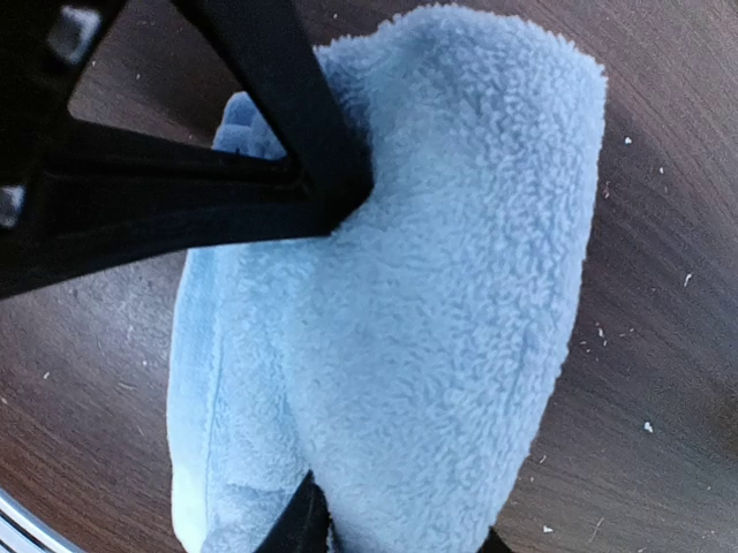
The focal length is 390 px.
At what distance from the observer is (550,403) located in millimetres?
129

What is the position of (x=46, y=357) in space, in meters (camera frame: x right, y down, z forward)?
(-0.121, 0.031, 0.107)

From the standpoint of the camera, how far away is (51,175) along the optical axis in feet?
0.139

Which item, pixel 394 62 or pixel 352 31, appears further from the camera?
pixel 352 31

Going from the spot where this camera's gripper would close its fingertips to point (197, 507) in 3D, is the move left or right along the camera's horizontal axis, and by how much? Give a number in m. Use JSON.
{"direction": "left", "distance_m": 0.053}

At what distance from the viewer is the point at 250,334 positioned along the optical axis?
88mm

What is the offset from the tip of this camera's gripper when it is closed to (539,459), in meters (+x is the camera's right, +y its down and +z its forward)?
(0.062, 0.017, 0.039)

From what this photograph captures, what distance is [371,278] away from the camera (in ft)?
0.239

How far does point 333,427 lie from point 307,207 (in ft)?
0.140

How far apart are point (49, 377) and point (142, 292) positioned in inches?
2.28

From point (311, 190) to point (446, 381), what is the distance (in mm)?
41

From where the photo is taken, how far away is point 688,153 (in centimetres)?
12.9

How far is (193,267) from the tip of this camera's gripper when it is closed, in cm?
7.5

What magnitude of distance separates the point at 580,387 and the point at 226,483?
126 mm

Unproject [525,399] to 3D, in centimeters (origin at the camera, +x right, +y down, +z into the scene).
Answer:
(2.6, 2.1, 6.1)

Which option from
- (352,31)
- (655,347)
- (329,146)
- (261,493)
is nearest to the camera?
(329,146)

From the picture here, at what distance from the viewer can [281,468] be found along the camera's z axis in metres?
0.086

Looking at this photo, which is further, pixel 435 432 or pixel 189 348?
pixel 189 348

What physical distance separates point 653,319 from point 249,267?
152mm

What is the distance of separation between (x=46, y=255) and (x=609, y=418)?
7.10 inches

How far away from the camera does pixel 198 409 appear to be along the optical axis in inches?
3.68

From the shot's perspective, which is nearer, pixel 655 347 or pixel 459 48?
pixel 459 48

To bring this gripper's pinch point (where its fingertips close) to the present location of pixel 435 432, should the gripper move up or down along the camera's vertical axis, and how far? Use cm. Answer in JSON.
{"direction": "up", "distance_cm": 2.7}

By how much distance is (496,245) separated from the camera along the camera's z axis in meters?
0.063

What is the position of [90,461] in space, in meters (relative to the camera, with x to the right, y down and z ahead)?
(-0.110, 0.073, 0.112)

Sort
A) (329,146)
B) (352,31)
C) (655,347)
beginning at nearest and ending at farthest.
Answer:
1. (329,146)
2. (352,31)
3. (655,347)

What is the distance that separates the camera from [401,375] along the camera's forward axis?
6.7cm
